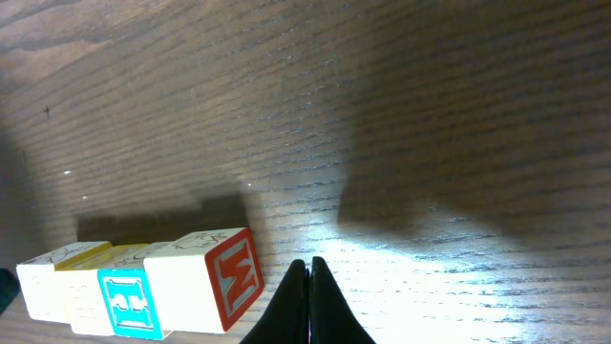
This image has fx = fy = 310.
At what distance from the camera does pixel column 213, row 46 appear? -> 0.122 m
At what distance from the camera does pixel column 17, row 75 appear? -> 0.171 m
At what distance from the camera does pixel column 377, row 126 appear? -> 0.105 m
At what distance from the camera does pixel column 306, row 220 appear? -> 0.120 m
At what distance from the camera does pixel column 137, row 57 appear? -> 0.138 m
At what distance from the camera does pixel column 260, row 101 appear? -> 0.119 m
